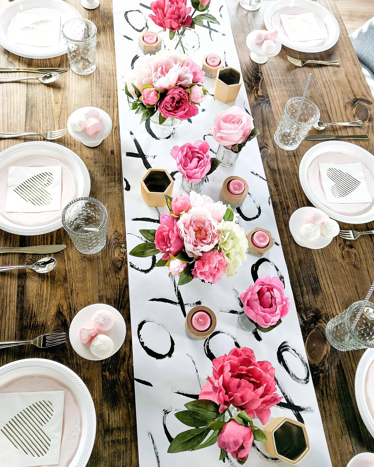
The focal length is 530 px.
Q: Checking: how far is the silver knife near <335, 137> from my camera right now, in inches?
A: around 56.9 inches
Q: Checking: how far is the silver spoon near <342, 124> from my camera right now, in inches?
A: around 57.9 inches
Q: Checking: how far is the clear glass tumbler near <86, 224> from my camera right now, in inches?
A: around 49.0 inches
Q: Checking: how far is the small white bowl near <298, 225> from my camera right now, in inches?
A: around 51.6 inches
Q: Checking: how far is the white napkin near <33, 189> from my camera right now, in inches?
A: around 49.5 inches
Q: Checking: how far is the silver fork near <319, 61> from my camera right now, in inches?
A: around 62.0 inches
